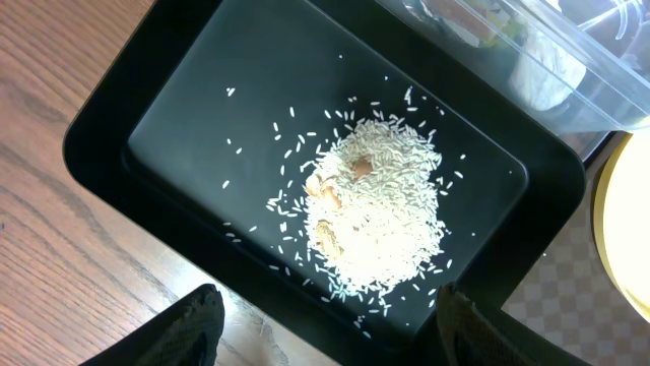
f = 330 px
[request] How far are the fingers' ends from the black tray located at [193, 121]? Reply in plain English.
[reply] Estimated at 17.6 cm.
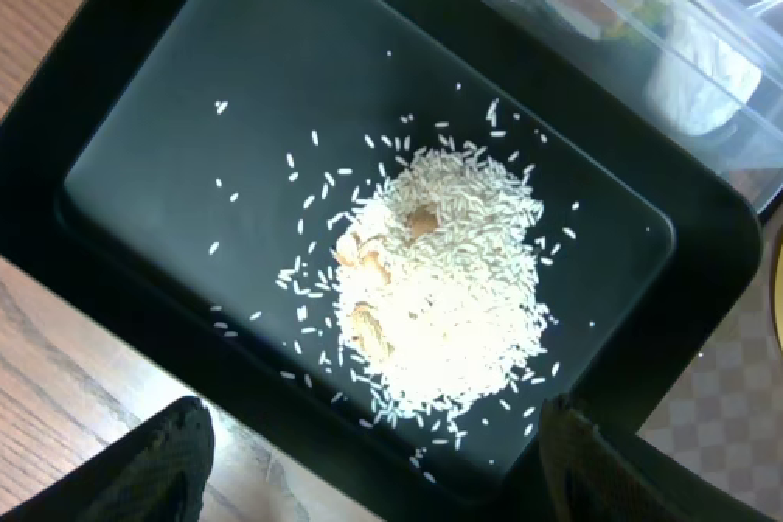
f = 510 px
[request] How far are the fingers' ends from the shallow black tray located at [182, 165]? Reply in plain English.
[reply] Estimated at 17.0 cm.
